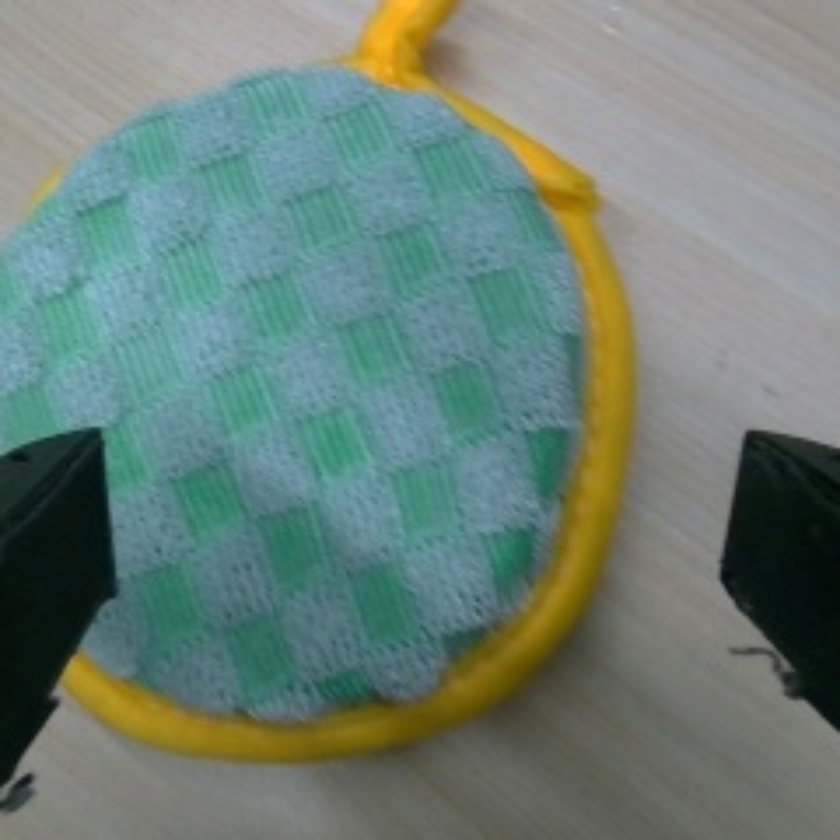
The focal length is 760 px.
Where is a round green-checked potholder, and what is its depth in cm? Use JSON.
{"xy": [295, 404], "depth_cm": 11.7}
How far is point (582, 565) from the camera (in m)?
0.121
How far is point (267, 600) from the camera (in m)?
0.113
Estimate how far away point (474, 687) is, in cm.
11.7
